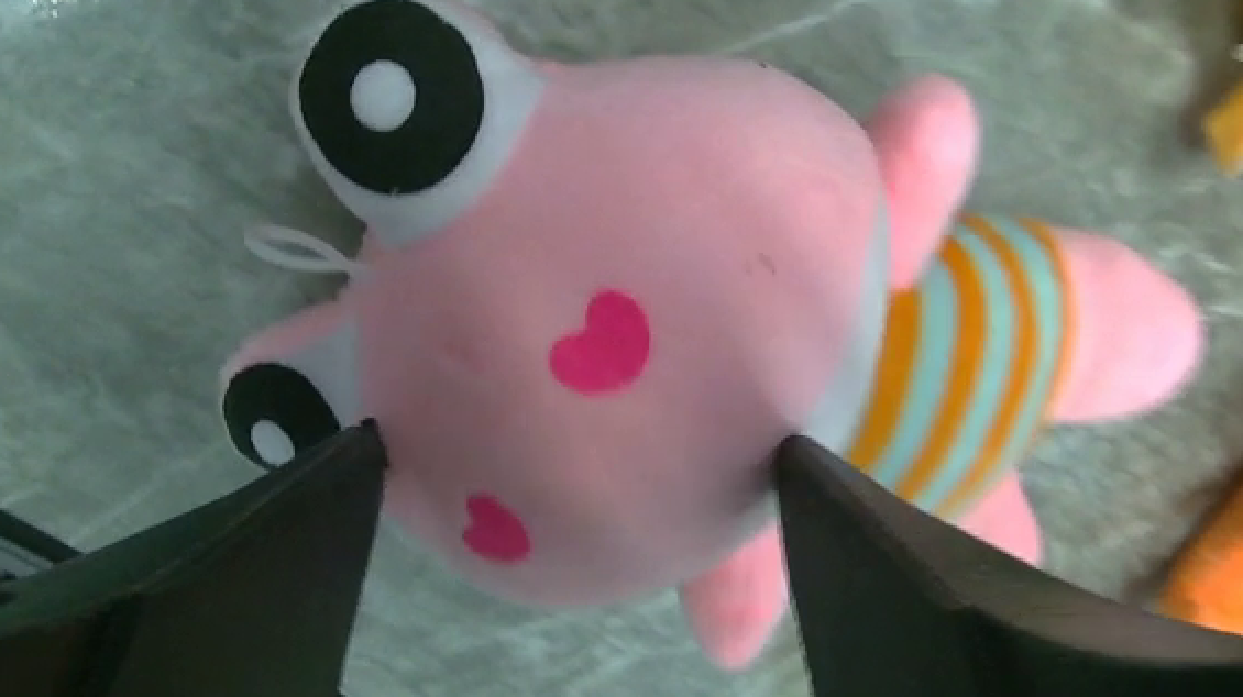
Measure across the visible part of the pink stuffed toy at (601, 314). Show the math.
Real span ≈ 17.9 cm
Opposite edges: (273, 234), (1044, 424)
Span in pixels = √((1044 − 273)² + (424 − 234)²) = 794 px
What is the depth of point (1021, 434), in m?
0.198
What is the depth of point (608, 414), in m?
0.131
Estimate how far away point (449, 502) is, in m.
0.144
